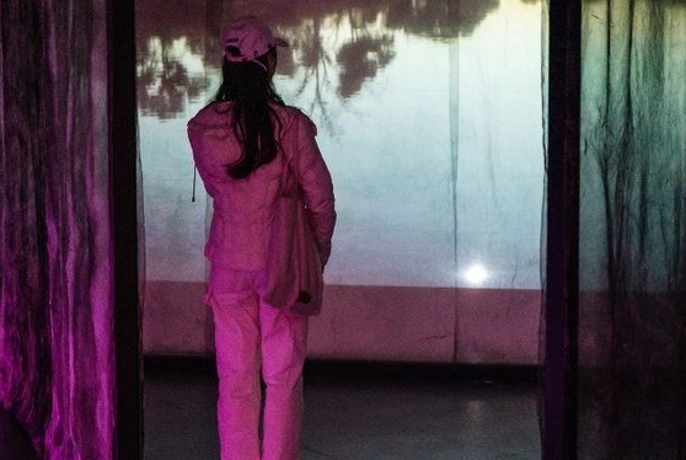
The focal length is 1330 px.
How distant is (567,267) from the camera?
3573mm

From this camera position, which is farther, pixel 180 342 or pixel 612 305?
pixel 180 342

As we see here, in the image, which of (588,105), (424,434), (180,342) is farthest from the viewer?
(180,342)

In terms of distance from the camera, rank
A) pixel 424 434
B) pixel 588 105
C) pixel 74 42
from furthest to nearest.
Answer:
pixel 424 434 → pixel 74 42 → pixel 588 105

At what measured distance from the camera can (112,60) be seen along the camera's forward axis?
3979 mm

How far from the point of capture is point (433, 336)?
20.6 ft

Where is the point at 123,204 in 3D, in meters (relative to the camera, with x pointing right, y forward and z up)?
(-0.66, 4.03, 0.08)

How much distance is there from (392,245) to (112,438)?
244 centimetres

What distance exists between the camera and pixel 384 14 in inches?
242

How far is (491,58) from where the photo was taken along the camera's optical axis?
6.02m

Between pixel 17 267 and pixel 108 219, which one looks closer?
pixel 108 219

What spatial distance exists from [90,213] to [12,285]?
1.77 m

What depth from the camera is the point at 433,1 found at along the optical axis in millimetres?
6090

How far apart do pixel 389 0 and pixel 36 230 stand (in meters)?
2.00

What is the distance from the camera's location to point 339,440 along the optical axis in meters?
5.20

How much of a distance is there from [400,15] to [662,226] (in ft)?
8.01

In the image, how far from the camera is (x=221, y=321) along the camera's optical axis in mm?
4320

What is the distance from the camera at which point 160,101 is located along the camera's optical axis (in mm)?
6389

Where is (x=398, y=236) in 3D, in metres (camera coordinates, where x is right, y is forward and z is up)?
(0.26, 6.22, -0.03)

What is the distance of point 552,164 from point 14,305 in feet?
9.81

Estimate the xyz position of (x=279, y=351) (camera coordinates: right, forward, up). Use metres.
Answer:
(-0.20, 4.29, -0.39)

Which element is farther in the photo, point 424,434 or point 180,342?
point 180,342

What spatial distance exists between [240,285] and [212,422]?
4.81ft
